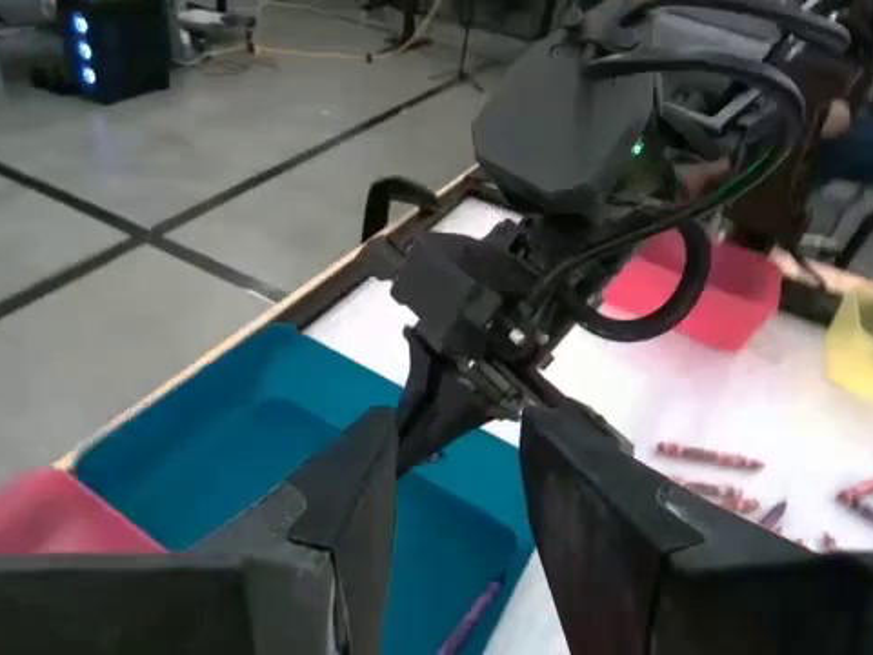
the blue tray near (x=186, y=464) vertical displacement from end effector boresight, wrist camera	17.9 cm down.
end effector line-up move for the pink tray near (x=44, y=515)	22.0 cm to the left, then 16.0 cm down.
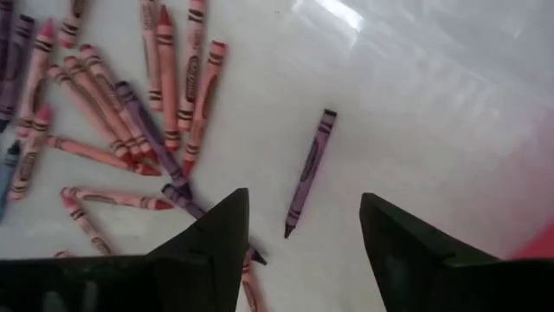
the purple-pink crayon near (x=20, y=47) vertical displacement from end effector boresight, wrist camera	5.9 cm up.
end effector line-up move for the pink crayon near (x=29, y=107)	19.9 cm to the left, then 1.8 cm up.
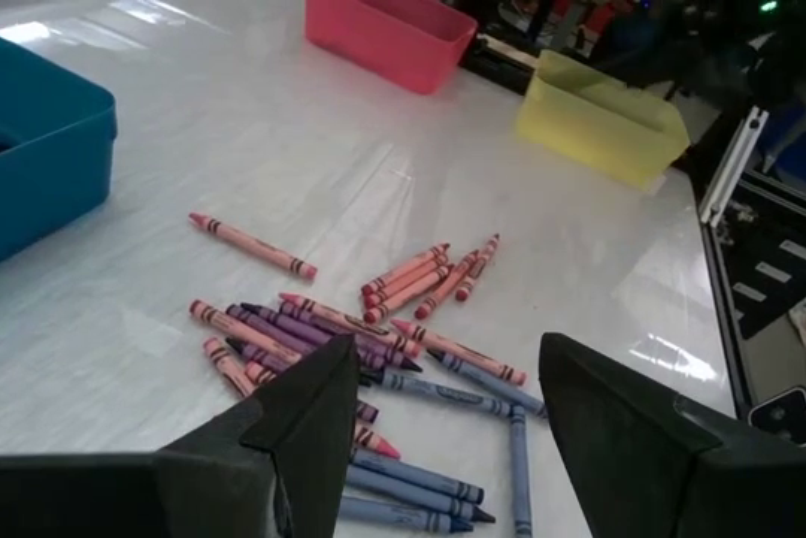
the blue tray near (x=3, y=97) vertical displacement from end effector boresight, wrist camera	5.7 cm up.
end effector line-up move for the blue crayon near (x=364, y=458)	2.9 cm to the left, then 10.9 cm down.
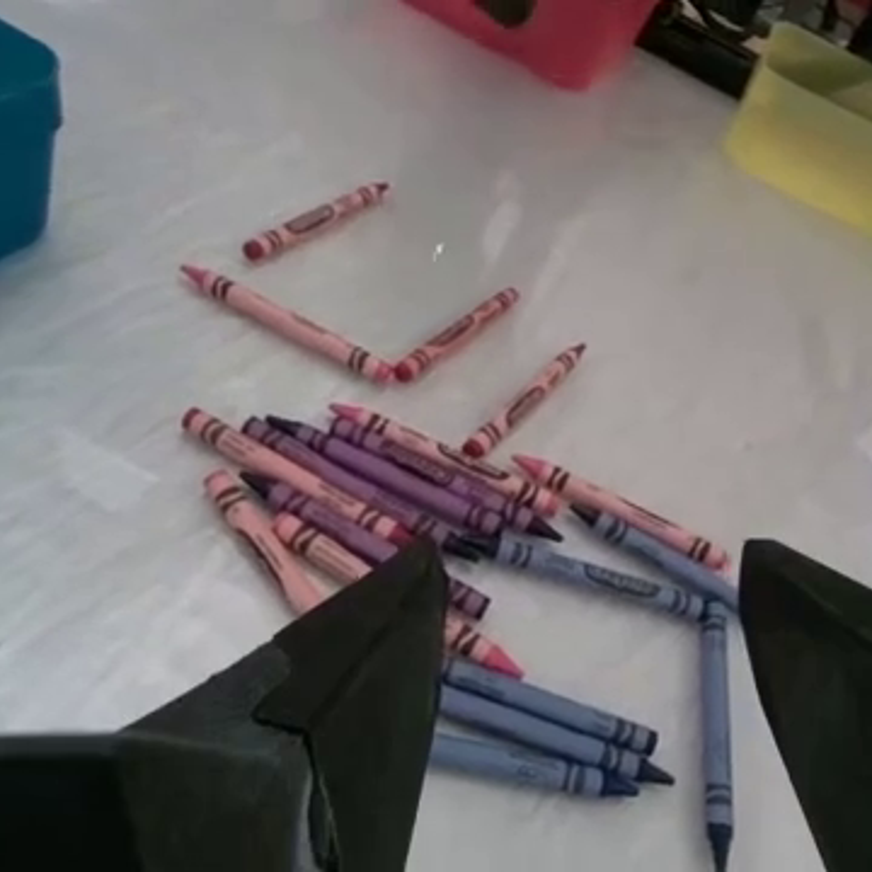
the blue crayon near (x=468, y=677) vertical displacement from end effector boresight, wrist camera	9.0 cm down.
